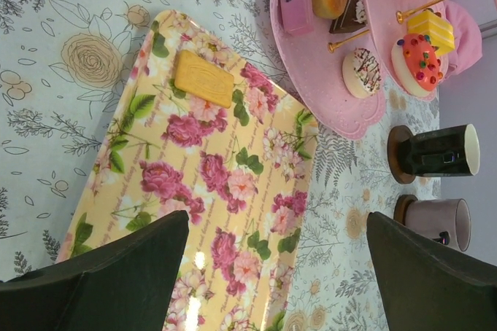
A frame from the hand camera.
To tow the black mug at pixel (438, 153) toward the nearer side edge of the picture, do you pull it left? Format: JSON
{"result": "no"}
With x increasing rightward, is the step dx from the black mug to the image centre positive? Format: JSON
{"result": "no"}
